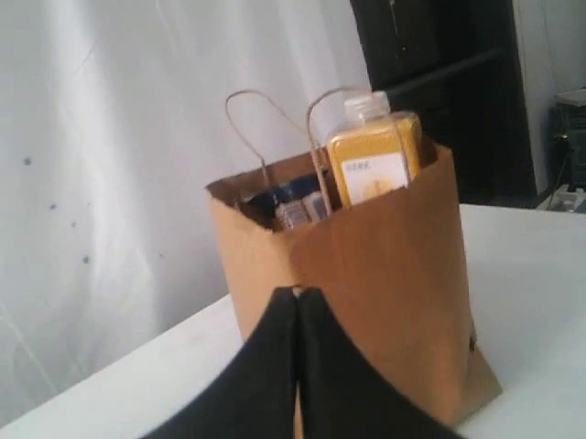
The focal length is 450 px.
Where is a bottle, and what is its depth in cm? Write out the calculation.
Location: (373, 150)
Endpoints: (329, 157), (422, 133)
Apparent size = sqrt((422 - 329)^2 + (157 - 133)^2) = 96 px
Physical size ≈ 8.5 cm
Depth = focal length * physical size / apparent size = 450 * 8.5 / 96 = 39.8 cm
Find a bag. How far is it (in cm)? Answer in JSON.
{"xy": [385, 258], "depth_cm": 35.4}
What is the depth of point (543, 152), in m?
2.514
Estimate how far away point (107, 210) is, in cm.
77.1
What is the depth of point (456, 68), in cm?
219.5
